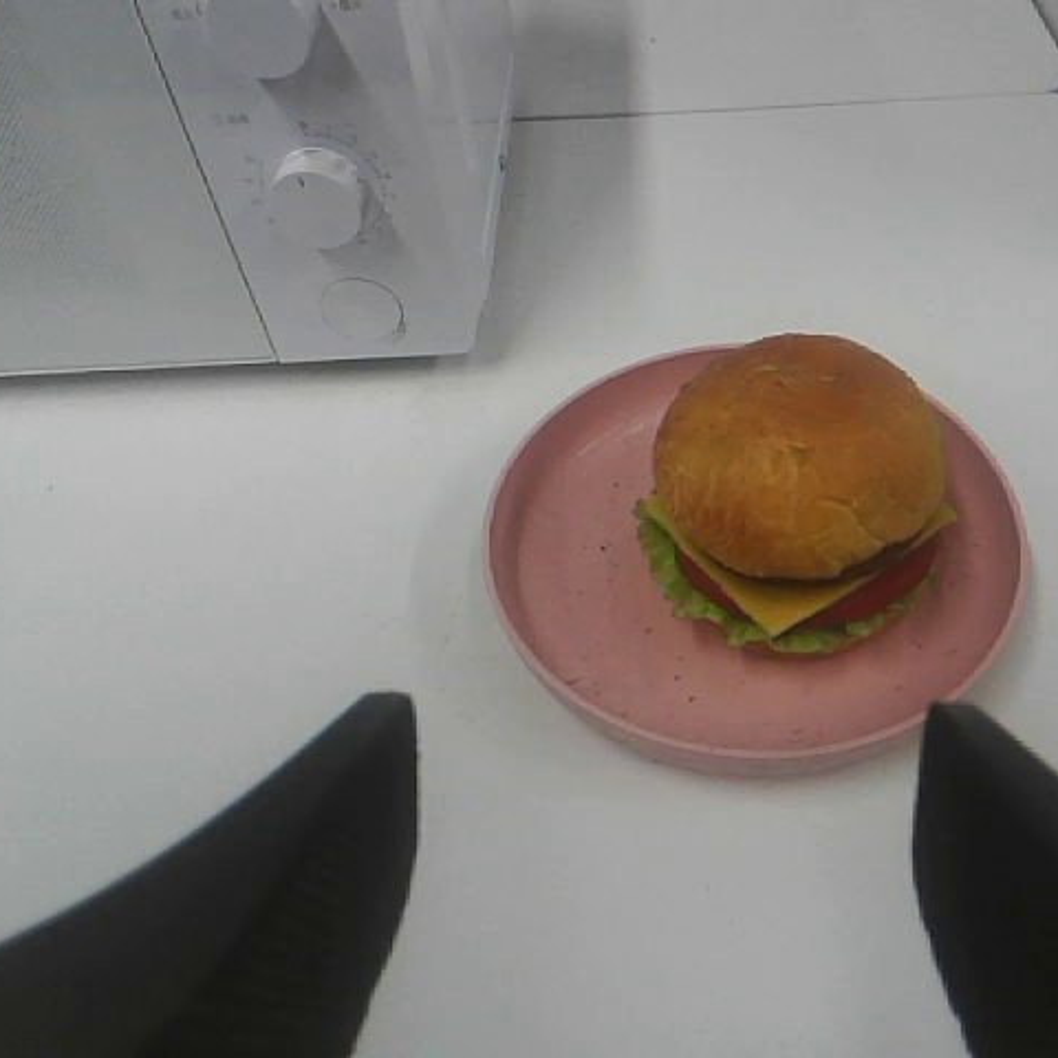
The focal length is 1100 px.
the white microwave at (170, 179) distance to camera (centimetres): 43.4
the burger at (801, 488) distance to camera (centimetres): 34.6
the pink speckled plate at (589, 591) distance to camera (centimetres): 42.8
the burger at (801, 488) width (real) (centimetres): 10.3
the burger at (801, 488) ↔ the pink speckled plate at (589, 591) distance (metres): 0.117
